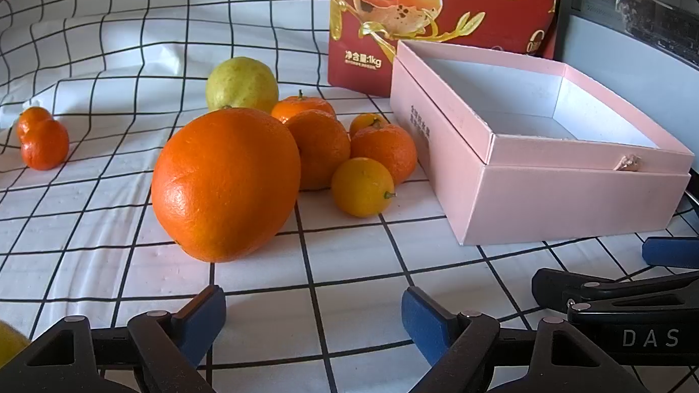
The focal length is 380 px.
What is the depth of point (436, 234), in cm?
20.1
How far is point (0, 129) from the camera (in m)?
0.293
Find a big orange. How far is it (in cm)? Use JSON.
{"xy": [224, 187], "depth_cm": 15.0}
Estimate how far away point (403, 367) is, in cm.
13.6
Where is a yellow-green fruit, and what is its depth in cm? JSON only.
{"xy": [241, 80], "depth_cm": 26.8}
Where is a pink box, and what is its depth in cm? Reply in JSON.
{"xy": [525, 146], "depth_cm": 15.5}
